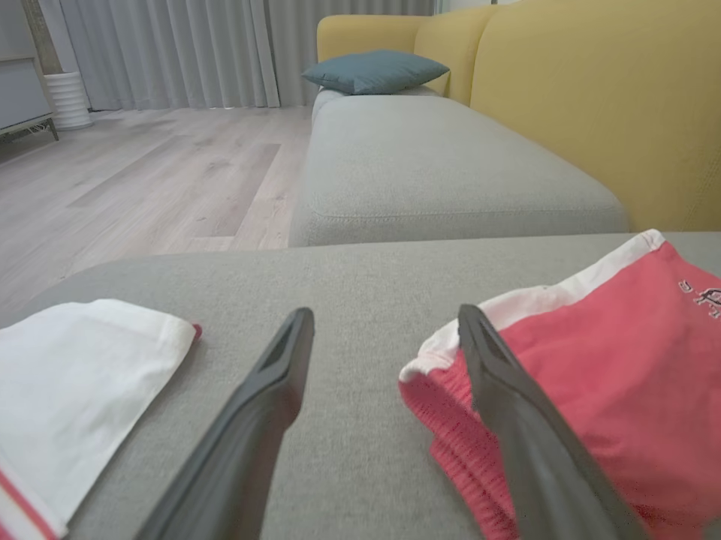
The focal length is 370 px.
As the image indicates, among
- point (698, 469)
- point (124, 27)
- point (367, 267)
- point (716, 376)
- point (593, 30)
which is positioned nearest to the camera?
point (698, 469)

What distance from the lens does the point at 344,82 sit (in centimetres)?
152.7

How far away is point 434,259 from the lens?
0.358m

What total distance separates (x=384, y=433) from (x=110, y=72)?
422.9cm

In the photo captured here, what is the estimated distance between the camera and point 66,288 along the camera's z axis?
354 millimetres

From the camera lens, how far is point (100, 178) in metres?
1.783

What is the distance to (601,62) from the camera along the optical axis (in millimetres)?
701

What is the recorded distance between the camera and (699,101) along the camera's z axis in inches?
19.31

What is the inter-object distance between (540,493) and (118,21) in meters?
4.244

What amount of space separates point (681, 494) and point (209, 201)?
63.30 inches

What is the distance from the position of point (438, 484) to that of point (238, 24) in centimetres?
385.7

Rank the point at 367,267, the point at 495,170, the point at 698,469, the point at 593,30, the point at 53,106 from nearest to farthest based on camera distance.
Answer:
the point at 698,469 → the point at 367,267 → the point at 495,170 → the point at 593,30 → the point at 53,106

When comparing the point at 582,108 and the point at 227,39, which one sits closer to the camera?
the point at 582,108

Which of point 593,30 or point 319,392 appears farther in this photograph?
point 593,30

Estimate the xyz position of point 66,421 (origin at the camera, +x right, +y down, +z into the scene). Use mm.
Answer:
(-150, 77, 187)

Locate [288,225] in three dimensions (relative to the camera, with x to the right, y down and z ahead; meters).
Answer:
(-0.251, -0.157, 1.325)

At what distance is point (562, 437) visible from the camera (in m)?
0.060

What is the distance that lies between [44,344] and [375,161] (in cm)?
55.7

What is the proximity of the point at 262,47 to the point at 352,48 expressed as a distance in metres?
1.171

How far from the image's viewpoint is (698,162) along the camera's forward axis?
505 mm

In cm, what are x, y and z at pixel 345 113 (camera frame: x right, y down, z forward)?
(-4.4, -46.3, 110.7)

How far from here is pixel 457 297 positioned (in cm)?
28.9
